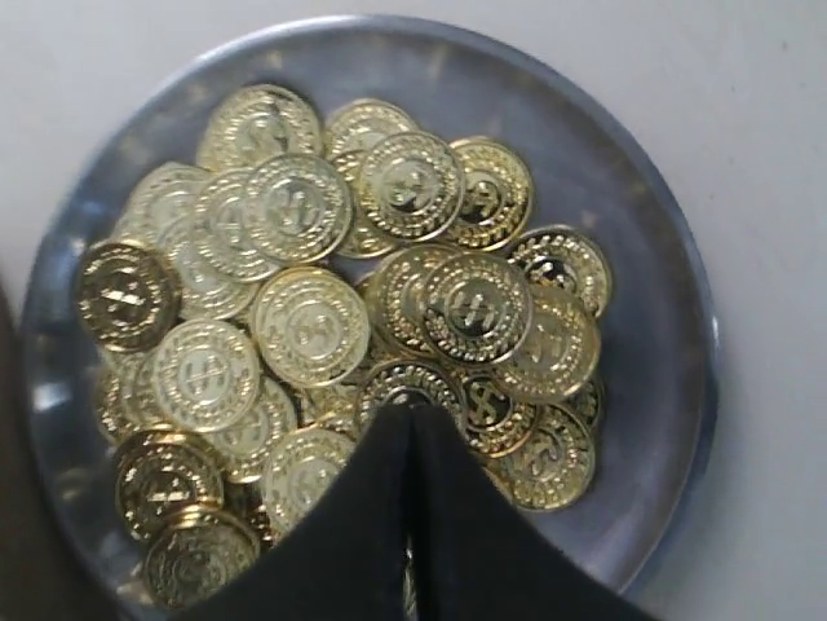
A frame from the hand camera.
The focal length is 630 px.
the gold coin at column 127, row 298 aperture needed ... 3.3 centimeters
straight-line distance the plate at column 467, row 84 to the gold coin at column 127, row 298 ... 12.3 centimeters
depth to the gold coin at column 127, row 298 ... 19.8 centimeters
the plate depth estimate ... 18.8 centimeters
